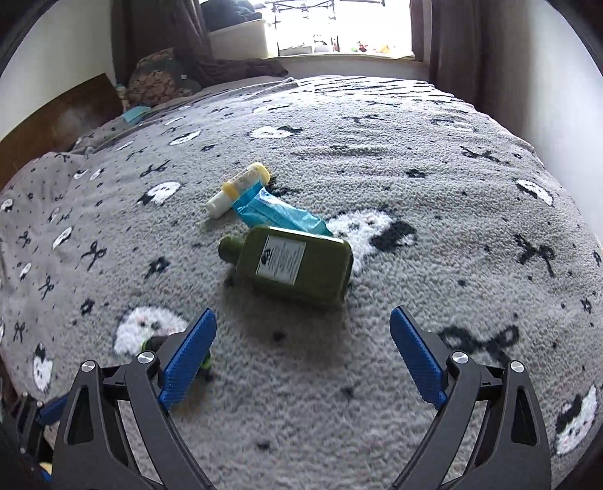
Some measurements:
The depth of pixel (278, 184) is 278 mm.
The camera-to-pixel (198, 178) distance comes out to 323 mm.
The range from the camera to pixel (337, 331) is 154 mm.
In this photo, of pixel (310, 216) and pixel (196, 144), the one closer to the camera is pixel (310, 216).
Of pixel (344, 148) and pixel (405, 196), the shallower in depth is pixel (405, 196).
